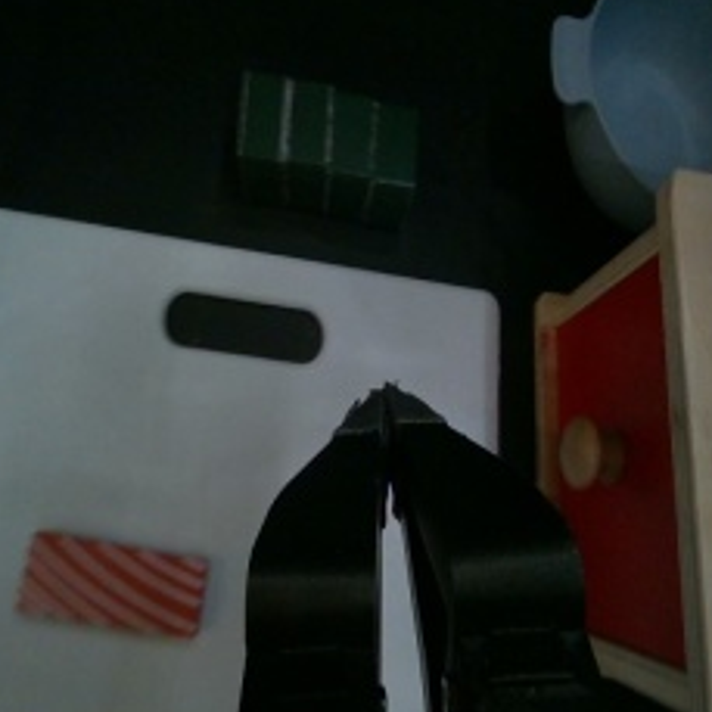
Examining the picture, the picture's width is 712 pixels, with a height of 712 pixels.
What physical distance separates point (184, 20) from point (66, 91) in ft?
0.230

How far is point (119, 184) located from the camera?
24.9 cm

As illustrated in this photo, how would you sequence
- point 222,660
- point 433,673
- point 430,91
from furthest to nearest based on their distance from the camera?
point 430,91, point 222,660, point 433,673

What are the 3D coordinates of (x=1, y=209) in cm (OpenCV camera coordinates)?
(-17.3, -5.4, 23.8)

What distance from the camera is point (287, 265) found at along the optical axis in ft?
0.829

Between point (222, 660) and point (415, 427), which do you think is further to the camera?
point (222, 660)

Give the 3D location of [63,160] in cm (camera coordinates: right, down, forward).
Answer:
(-14.9, -7.5, 24.8)

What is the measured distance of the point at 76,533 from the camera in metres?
0.213

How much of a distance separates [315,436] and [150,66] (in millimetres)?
177

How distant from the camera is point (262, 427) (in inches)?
9.22

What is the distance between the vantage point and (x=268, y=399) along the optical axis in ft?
0.778

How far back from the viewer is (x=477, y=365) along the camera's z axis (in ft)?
0.842

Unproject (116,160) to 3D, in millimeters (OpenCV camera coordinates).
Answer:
(-124, -76, 252)

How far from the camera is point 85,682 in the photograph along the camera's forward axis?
0.202 meters

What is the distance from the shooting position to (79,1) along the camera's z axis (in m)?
0.268

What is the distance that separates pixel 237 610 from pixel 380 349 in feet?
0.375

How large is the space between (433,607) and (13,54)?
0.295 meters

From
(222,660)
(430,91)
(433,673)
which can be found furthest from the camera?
(430,91)

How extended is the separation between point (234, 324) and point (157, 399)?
0.147 feet

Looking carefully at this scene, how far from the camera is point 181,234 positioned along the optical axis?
248 millimetres

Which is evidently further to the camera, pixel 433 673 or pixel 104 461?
pixel 104 461

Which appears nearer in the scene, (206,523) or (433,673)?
(433,673)

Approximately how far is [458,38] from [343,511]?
28.3cm
